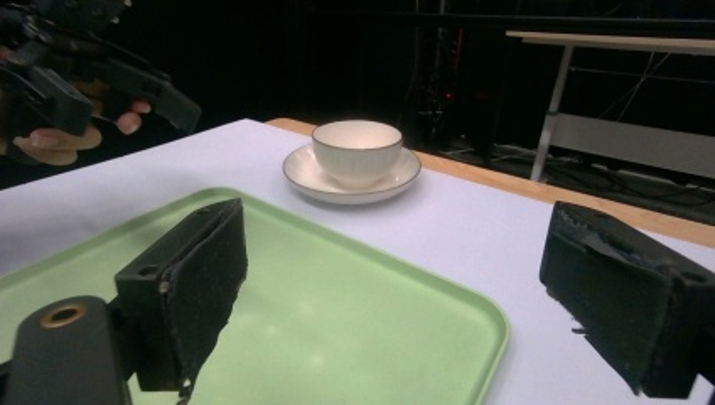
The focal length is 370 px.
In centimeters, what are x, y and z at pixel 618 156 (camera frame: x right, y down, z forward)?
(114.2, -20.1, 159.1)

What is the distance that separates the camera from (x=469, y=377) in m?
0.25

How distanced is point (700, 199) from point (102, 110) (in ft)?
7.45

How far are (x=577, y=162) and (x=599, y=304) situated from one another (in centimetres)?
229.7

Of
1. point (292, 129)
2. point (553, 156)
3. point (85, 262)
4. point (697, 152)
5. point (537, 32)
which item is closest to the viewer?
point (85, 262)

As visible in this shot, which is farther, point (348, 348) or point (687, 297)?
point (348, 348)

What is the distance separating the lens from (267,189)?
0.49 m

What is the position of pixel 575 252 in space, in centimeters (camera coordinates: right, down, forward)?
(5.1, 1.2, 8.4)

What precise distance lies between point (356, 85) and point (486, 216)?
5.823ft

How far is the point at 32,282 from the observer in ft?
1.05

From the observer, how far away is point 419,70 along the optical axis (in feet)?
6.89

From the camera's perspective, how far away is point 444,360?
0.845 feet

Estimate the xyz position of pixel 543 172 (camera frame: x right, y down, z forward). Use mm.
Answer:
(988, -154, 1930)

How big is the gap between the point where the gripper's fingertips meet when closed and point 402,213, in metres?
0.33

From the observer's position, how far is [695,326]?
6.2 cm

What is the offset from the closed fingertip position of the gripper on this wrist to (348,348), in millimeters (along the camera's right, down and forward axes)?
(-15, 100, 153)

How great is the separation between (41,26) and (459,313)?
1.208 feet

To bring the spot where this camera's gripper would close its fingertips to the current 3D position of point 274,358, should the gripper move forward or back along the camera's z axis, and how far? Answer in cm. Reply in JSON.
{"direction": "forward", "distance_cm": 14.6}

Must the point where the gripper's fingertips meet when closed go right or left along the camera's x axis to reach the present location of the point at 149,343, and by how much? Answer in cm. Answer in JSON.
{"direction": "left", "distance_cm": 4.4}

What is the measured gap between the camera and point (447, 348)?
0.27m

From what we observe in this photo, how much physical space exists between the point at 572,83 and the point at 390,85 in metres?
0.94

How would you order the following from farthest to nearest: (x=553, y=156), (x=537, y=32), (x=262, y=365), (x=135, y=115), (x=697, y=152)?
(x=553, y=156) > (x=697, y=152) > (x=537, y=32) > (x=135, y=115) > (x=262, y=365)

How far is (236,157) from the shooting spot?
1.906 ft

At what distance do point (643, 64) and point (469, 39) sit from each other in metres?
0.84

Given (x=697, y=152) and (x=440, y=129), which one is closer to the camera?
(x=697, y=152)

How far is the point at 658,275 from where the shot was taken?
2.52 inches

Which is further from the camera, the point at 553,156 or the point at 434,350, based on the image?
the point at 553,156
